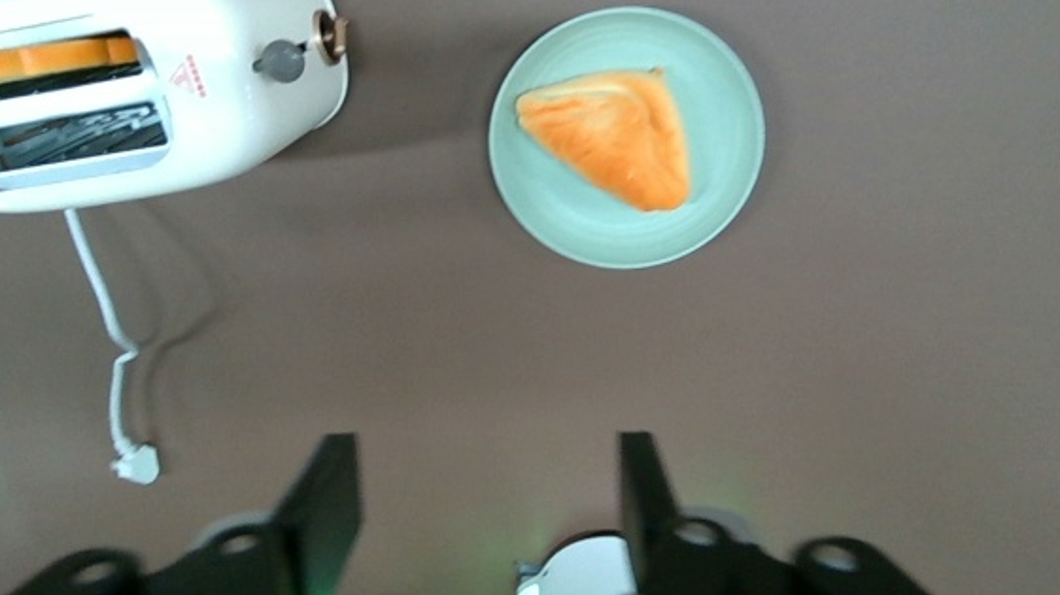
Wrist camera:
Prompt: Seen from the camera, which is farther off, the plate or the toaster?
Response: the plate

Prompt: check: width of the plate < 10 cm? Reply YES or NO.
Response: NO

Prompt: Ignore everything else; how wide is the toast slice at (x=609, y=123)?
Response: 10.2 cm

